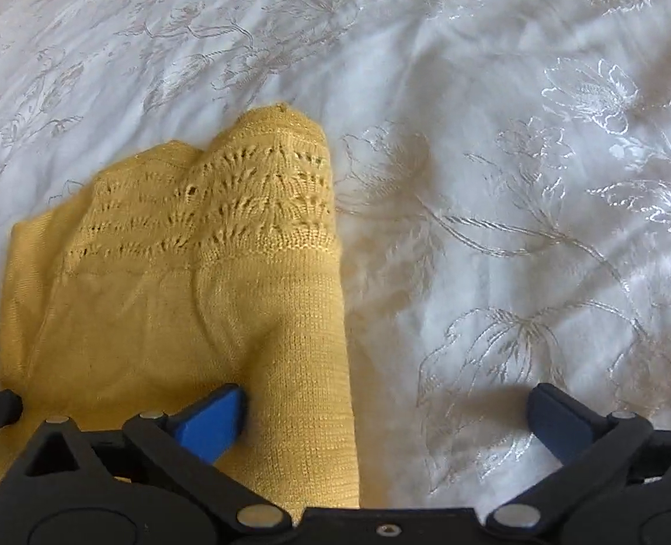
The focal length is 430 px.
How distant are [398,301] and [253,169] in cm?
7.7

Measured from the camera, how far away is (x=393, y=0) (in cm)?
25.0

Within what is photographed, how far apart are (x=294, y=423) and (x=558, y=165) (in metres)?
0.14

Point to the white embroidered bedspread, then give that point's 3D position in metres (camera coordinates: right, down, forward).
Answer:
(591, 198), at (0.101, -0.031, 0.150)

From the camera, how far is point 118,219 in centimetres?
19.3

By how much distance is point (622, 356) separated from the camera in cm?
11.9

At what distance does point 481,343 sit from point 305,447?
0.07 m

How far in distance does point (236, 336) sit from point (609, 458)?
0.12m

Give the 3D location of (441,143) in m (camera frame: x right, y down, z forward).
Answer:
(0.045, -0.057, 0.180)

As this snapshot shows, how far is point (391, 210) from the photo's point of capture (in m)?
0.17

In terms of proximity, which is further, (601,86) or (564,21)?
(564,21)

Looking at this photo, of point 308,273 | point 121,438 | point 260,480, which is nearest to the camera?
point 121,438

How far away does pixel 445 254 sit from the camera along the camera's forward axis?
6.11 inches

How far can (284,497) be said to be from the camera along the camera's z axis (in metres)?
0.12

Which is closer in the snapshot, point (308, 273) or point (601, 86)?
point (308, 273)

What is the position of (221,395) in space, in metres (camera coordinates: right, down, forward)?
(-0.035, 0.036, 0.123)

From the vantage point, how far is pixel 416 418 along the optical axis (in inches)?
5.19

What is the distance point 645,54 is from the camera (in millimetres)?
182
